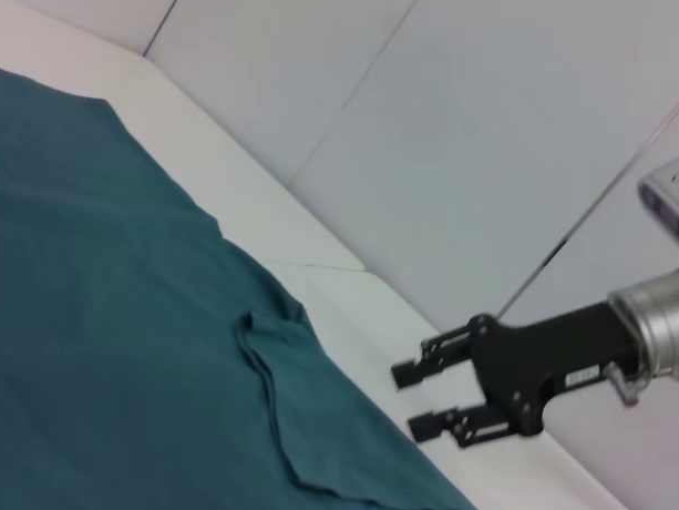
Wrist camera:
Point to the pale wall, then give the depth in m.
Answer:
column 485, row 124, 0.912 meters
